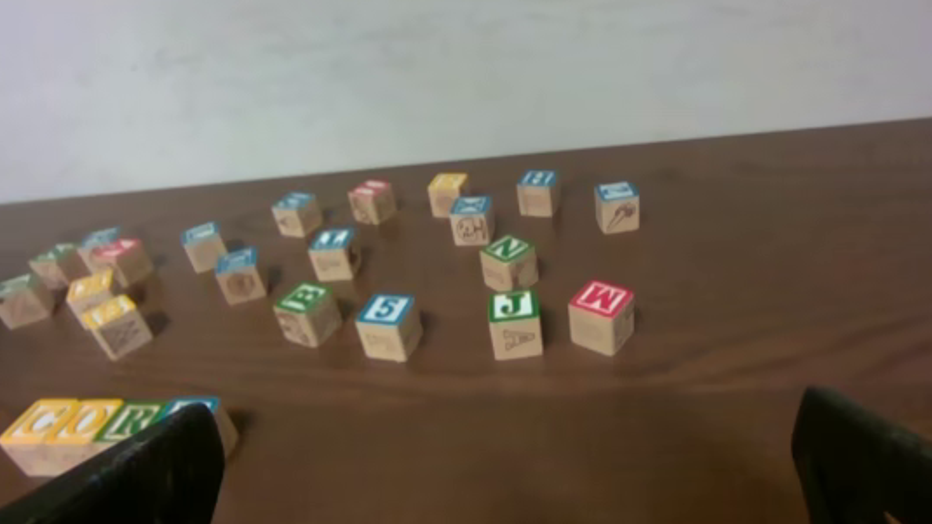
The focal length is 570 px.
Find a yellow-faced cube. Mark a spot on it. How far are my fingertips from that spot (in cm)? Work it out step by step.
Where the fingertips would meet: at (493, 450), depth ~ 9.5 cm
Yellow-faced cube: at (114, 321), depth ~ 39.6 cm
Ahead = object depth - fingertip depth = 39.6 - 9.5 = 30.1 cm
Right of the fingertips ~ -26.8 cm
Down from the fingertips ~ 2.1 cm
Straight-line distance = sqrt(ahead**2 + right**2 + down**2) = sqrt(30.1**2 + (-26.8)**2 + 2.1**2) = 40.4 cm
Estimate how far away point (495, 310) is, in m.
0.345
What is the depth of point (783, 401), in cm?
29.8
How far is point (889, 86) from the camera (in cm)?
56.1
